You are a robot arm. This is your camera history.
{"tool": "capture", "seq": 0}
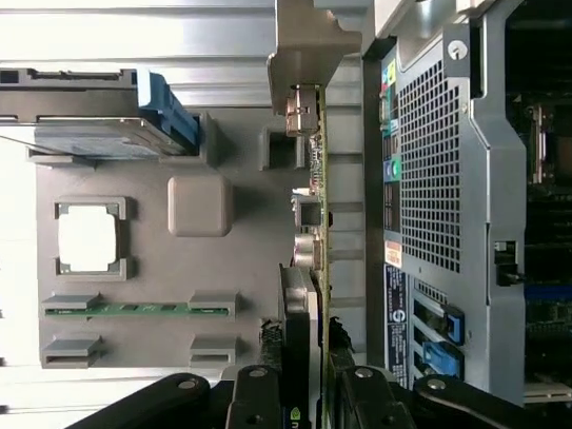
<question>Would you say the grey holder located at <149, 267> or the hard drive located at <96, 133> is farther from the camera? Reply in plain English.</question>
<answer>I think the grey holder.</answer>
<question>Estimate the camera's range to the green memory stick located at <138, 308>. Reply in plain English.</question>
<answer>12.5 in, roughly.</answer>
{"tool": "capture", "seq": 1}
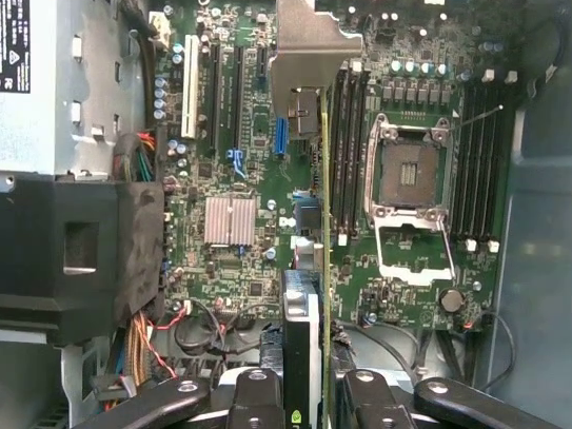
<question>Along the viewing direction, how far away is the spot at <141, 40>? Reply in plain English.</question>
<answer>About 13.1 in from the camera.</answer>
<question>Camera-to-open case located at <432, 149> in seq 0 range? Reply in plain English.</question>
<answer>Roughly 9.3 in.</answer>
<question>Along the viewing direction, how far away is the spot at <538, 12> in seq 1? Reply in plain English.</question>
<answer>Looks like 13.2 in.</answer>
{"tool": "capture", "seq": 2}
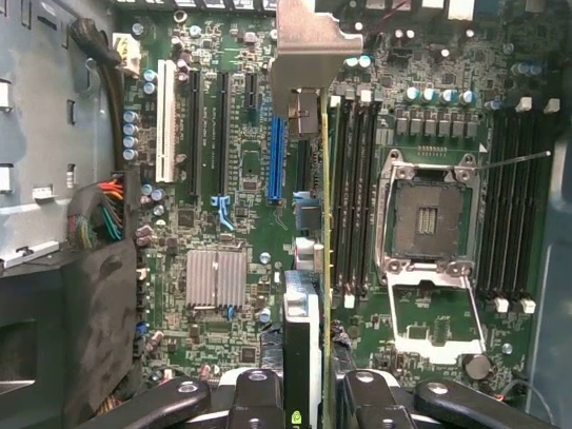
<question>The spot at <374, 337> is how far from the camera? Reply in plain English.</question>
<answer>Somewhere near 12.8 in.</answer>
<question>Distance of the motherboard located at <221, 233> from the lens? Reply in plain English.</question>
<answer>I'd estimate 12.4 in.</answer>
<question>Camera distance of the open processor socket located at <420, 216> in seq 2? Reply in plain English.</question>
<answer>The camera is 12.3 in from the open processor socket located at <420, 216> in seq 2.</answer>
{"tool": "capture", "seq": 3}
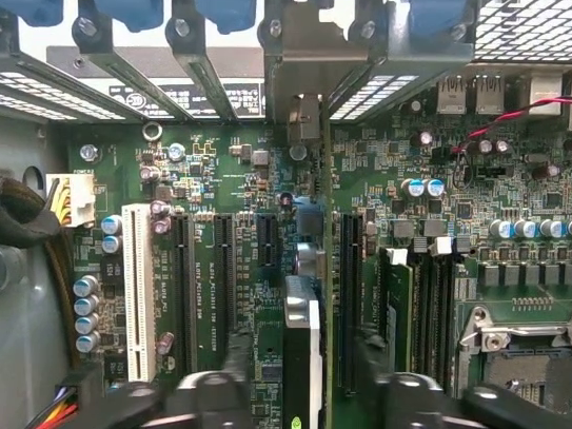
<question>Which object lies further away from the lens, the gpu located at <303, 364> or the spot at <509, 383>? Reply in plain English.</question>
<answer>That's the spot at <509, 383>.</answer>
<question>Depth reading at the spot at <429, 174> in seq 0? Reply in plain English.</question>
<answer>9.6 in.</answer>
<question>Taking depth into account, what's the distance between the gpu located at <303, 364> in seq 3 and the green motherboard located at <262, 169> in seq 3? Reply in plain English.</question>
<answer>Just about 3.8 in.</answer>
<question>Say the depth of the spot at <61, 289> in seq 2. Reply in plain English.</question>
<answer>It's 7.9 in away.</answer>
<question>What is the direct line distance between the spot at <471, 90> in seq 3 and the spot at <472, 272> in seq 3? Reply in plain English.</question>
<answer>Roughly 3.5 in in a straight line.</answer>
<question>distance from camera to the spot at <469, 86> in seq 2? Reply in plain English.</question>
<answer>Looks like 12.0 in.</answer>
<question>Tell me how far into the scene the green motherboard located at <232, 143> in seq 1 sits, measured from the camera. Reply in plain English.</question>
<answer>Approximately 14.6 in.</answer>
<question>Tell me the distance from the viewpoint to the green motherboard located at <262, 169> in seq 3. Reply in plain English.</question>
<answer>Roughly 7.9 in from the viewpoint.</answer>
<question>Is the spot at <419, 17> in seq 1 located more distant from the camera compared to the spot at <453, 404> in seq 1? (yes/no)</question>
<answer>Yes</answer>
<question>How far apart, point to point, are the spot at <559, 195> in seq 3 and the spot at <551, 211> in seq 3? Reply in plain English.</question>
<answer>0.3 in or so.</answer>
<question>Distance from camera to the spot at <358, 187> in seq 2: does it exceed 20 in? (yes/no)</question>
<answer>No</answer>
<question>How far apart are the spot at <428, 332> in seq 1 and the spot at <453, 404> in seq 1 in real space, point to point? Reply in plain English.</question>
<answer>Estimated: 13.0 in.</answer>
